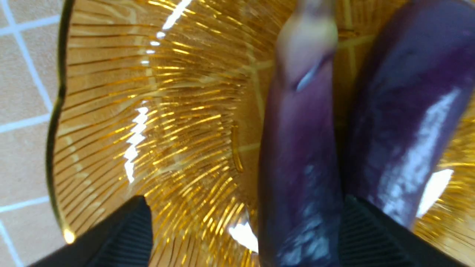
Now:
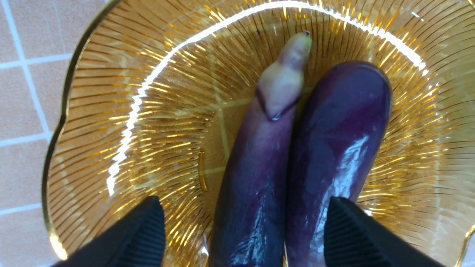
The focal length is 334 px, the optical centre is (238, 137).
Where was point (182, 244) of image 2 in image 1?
[218, 233]
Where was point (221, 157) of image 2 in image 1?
[258, 131]
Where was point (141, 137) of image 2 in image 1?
[162, 112]
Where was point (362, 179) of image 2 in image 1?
[443, 147]
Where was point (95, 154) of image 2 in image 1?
[110, 133]
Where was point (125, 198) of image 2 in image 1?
[149, 183]
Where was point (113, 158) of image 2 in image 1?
[130, 138]
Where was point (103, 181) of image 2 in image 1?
[121, 166]
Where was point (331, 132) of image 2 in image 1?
[405, 88]
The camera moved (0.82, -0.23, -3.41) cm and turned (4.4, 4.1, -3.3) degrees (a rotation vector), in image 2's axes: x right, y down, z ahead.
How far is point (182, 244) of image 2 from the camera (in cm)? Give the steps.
Same point in image 1: (218, 233)
Lens distortion: small
With the camera's turn undone = (218, 233) rotated by (-4.4, -4.1, 3.3) degrees = (187, 260)
Parallax in y = 260 - 244 = 16 px
Pixels from centre = 260 - 137 = 123 px
Depth = (focal length · move down - pixels from centre · move ahead) / parallax = (334 · (-0.23) - 123 · (-3.41)) / 16 = (-76.82 - (-419.43)) / 16 = 342.61 / 16 = 21.4 cm
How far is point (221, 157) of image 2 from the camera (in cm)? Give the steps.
Same point in image 1: (258, 131)
Lens distortion: small
With the camera's turn undone = (258, 131) rotated by (-4.4, -4.1, 3.3) degrees = (234, 157)
Parallax in x = 234 - 221 = 13 px
Pixels from centre = 234 - 238 = -4 px
Depth = (focal length · move right - pixels from centre · move ahead) / parallax = (334 · 0.82 - (-4) · (-3.41)) / 13 = (273.88 - 13.64) / 13 = 260.24 / 13 = 20.0 cm
